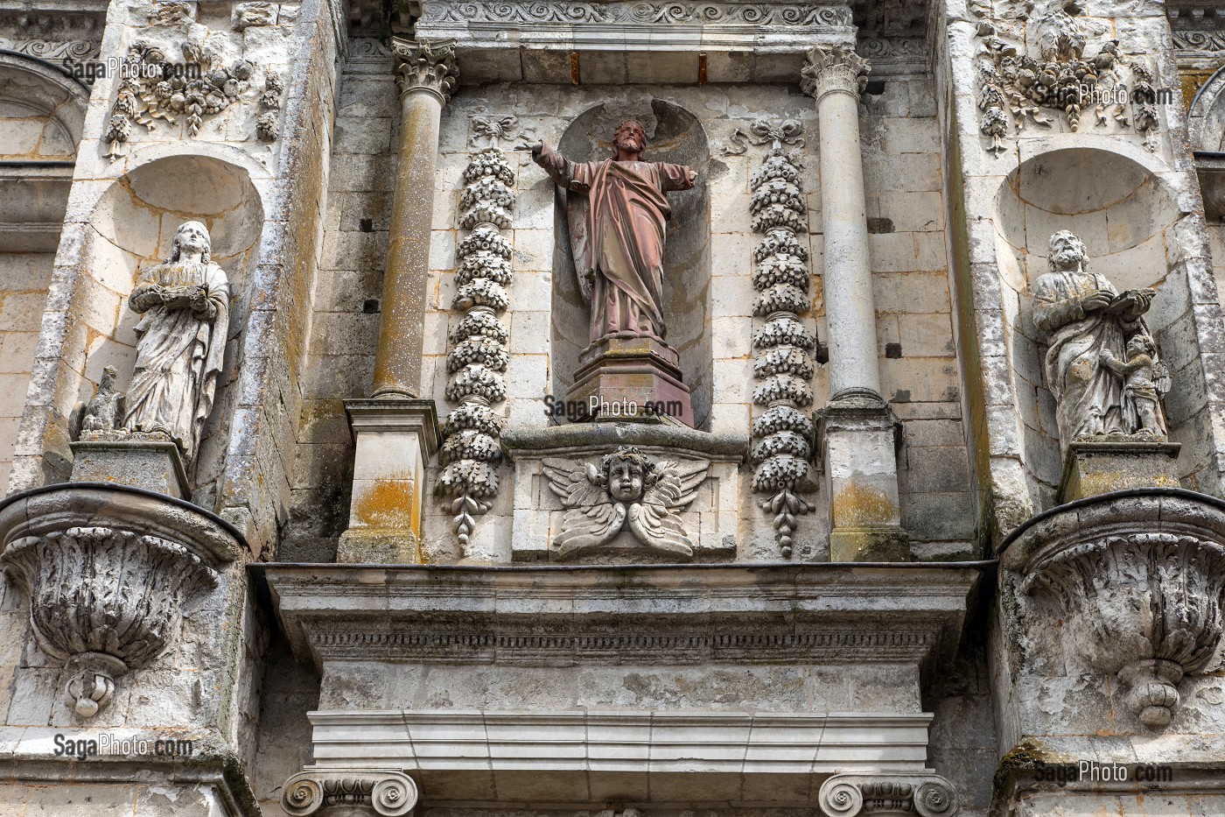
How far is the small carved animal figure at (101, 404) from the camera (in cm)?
1085.2
